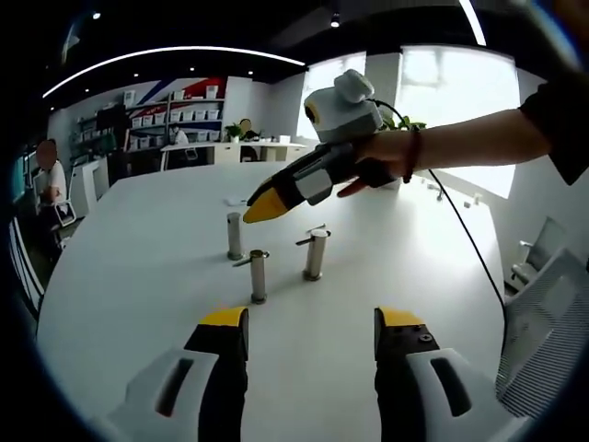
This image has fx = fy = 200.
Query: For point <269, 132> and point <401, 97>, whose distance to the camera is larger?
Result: Probably point <269, 132>.
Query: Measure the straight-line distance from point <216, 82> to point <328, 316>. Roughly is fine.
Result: About 5.8 meters.
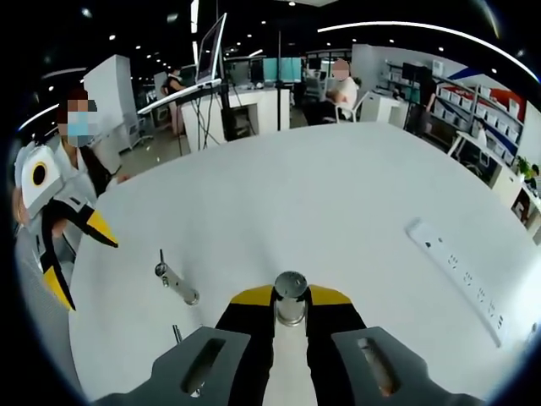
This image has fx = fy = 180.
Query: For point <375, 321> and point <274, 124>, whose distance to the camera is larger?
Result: Probably point <274, 124>.
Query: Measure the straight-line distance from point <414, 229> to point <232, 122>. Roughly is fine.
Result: About 0.7 meters.
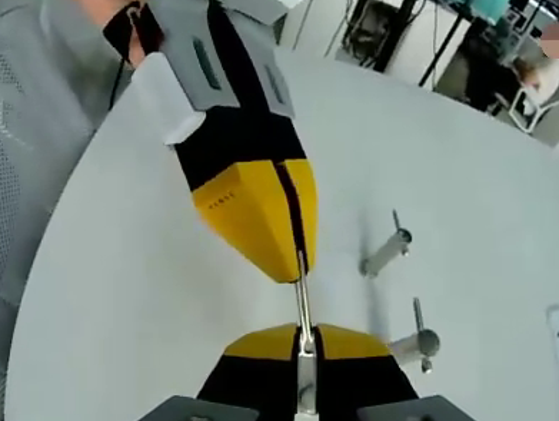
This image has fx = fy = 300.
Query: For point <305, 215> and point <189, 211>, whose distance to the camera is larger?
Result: Probably point <189, 211>.
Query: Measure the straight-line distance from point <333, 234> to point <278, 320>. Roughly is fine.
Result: About 0.1 meters.
